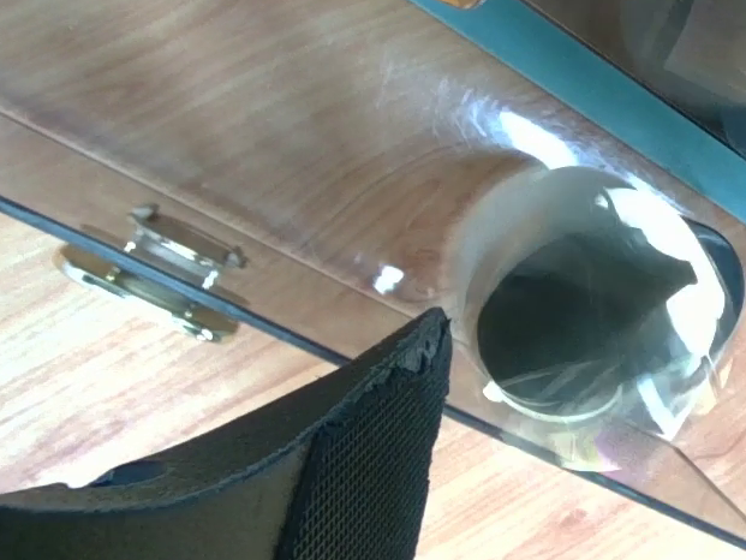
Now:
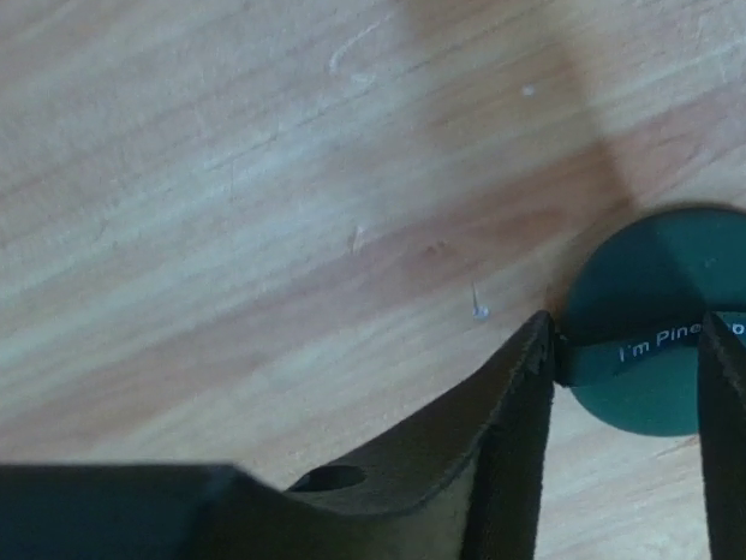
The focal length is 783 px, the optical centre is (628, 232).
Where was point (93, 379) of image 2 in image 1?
out of view
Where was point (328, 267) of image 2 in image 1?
out of view
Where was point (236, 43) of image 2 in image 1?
out of view
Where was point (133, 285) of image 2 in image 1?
out of view
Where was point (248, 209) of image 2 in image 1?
out of view
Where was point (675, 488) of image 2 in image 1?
out of view
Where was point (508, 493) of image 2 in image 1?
on the gripper
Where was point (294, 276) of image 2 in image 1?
out of view
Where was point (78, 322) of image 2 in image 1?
out of view
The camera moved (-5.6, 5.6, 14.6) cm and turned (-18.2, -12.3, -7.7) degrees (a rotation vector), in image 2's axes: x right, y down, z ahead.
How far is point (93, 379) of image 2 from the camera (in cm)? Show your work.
Same point in image 1: out of view, so can't triangulate
Depth ≈ 14.4 cm
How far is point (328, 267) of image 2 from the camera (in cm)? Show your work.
Same point in image 1: out of view, so can't triangulate
Depth ≈ 14.1 cm
